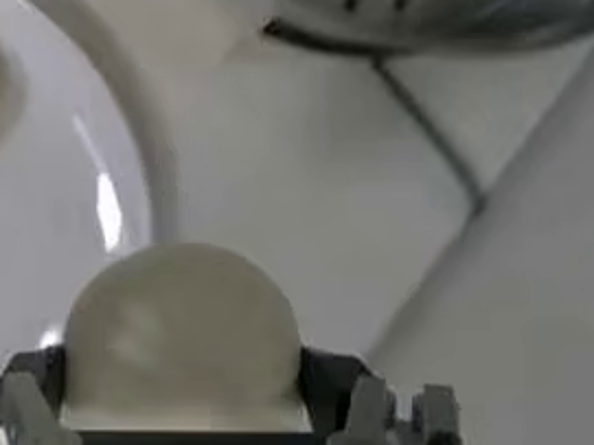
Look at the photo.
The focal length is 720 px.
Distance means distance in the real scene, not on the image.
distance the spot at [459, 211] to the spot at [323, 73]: 14.5 centimeters
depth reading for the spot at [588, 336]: 60.0 centimeters
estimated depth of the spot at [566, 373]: 59.8 centimeters
